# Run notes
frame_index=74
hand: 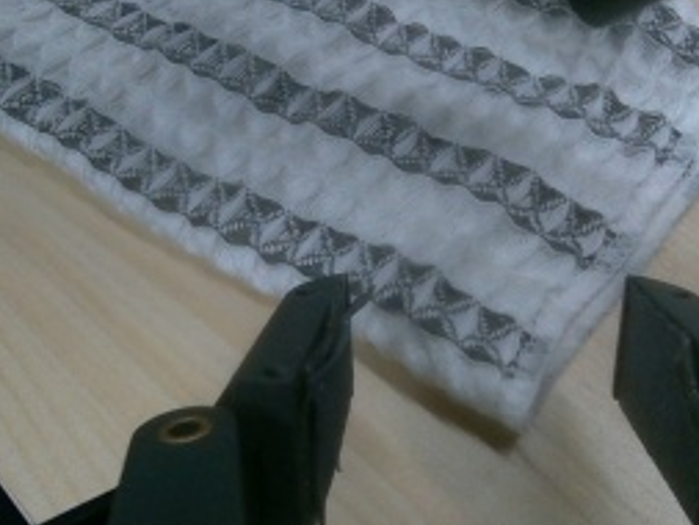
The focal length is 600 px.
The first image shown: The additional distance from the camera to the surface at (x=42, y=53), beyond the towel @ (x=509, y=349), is 6 centimeters.
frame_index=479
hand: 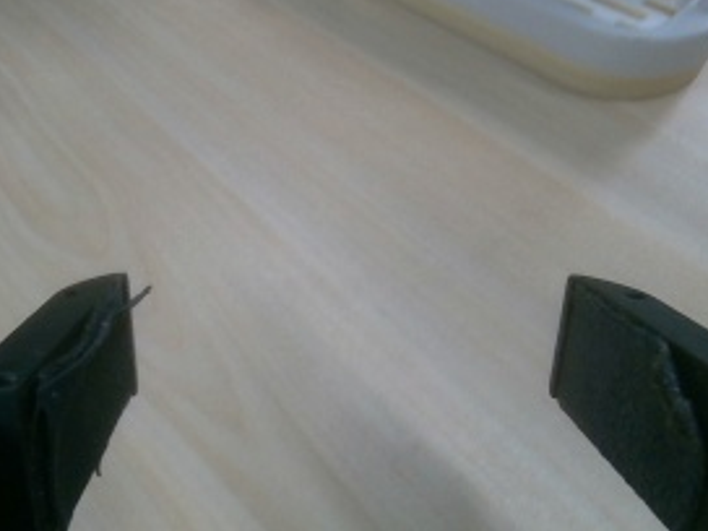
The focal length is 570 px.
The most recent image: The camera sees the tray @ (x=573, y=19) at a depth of 20 centimeters.
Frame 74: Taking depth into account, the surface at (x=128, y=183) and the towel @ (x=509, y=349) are 10 centimeters apart.
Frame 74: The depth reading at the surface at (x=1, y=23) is 19 centimeters.
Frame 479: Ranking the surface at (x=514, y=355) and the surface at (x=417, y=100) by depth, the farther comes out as the surface at (x=417, y=100).
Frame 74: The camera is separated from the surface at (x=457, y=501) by 12 centimeters.
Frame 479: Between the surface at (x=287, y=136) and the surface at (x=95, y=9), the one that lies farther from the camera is the surface at (x=95, y=9).
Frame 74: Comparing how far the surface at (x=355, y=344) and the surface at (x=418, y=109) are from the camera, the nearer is the surface at (x=355, y=344).
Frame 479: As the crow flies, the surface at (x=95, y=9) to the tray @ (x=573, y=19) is 21 centimeters.
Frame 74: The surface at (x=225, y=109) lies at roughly 17 centimeters from the camera.
